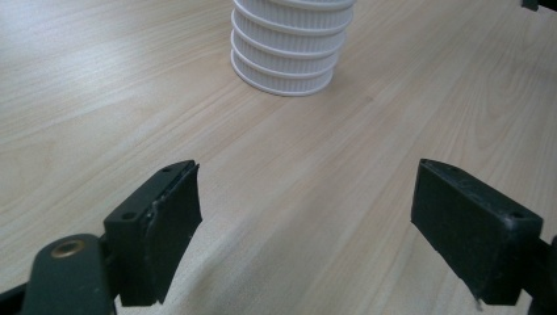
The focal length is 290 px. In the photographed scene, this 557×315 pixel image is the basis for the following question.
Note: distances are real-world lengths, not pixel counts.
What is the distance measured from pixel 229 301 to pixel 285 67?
135 millimetres

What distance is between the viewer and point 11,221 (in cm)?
12.2

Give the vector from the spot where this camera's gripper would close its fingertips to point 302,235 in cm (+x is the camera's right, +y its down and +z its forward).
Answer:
(0.2, 3.0, 2.5)

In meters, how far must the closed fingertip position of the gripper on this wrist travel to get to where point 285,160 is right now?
0.05

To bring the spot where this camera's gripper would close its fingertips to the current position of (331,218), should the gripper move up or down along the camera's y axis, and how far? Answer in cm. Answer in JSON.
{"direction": "down", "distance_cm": 2.4}

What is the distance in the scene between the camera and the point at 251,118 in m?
0.18

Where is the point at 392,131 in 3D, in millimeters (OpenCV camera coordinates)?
(77, -18, 193)

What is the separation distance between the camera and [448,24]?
31.7 cm

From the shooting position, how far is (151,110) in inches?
6.77

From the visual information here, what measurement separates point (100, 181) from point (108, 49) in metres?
0.11

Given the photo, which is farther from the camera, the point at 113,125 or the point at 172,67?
the point at 172,67

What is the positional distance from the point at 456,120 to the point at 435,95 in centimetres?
2.8

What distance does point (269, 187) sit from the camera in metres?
0.15

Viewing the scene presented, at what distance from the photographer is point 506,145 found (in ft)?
0.67

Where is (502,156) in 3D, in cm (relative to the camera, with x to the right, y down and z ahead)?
(15.4, -0.1, 19.5)

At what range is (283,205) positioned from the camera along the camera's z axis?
0.15 m

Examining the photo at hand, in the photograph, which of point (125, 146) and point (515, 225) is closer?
point (515, 225)

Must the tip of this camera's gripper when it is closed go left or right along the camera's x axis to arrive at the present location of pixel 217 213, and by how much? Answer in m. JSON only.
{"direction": "left", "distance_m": 0.039}

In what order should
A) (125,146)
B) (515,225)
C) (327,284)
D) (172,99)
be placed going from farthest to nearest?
(172,99), (125,146), (327,284), (515,225)

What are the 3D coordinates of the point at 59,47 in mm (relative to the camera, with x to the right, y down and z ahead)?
(-150, -75, 193)

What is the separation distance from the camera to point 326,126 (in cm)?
18.6

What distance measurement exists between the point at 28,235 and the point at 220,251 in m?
0.08

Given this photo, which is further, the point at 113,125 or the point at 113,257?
the point at 113,125

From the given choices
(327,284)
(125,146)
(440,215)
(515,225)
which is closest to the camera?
(515,225)

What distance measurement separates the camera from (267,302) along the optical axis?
0.386 feet

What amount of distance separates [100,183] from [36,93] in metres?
0.08

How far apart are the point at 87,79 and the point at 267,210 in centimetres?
14.3
